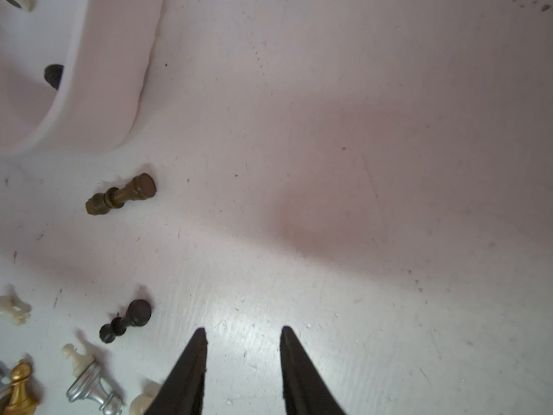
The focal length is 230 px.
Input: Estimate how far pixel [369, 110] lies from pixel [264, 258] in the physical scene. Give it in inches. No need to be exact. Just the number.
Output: 4
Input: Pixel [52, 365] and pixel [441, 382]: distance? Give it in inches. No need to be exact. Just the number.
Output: 12
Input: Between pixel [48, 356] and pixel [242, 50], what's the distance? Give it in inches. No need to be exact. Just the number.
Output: 11
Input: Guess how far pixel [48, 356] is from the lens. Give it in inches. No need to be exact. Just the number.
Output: 7
